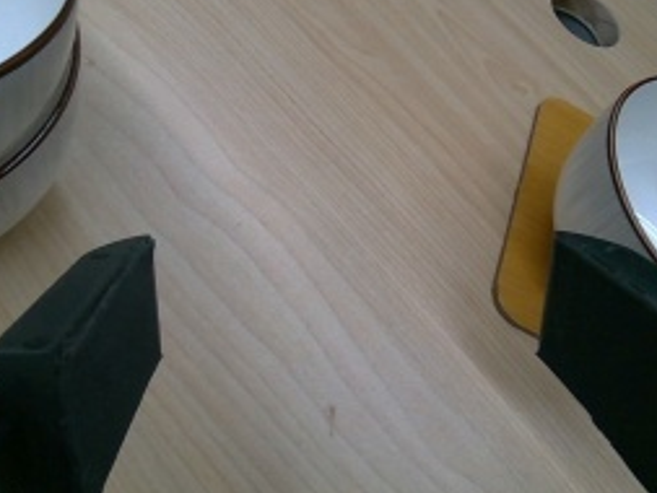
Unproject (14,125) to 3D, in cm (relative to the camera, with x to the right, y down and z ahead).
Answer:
(-7.2, -2.7, 12.4)

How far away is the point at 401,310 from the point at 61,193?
0.132 m

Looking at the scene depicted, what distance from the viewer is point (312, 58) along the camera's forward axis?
0.261 m

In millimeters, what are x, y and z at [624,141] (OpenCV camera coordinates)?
(125, -45, 243)

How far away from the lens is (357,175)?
0.240m

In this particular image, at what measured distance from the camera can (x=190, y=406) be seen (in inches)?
7.05

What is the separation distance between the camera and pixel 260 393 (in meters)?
0.188

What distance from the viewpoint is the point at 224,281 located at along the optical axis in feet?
0.659

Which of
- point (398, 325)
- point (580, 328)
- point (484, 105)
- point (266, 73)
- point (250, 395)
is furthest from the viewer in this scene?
point (484, 105)

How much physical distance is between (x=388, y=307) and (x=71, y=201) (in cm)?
12.2

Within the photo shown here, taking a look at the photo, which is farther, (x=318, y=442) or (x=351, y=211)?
(x=351, y=211)

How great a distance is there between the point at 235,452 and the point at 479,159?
17.2 cm

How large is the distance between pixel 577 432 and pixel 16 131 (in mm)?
217

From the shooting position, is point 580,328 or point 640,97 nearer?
point 580,328

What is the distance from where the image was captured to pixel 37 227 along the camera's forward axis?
187mm

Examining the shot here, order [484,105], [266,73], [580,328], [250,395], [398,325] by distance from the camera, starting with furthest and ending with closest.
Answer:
1. [484,105]
2. [266,73]
3. [398,325]
4. [250,395]
5. [580,328]

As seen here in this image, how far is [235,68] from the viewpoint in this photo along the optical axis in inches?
9.59

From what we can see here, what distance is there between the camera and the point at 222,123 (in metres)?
0.229

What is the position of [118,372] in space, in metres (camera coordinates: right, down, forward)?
(-0.030, 0.018, 0.080)

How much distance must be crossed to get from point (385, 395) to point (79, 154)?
142 millimetres

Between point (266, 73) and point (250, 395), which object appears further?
point (266, 73)

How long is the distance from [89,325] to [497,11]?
12.56 inches

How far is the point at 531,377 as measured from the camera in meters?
0.226
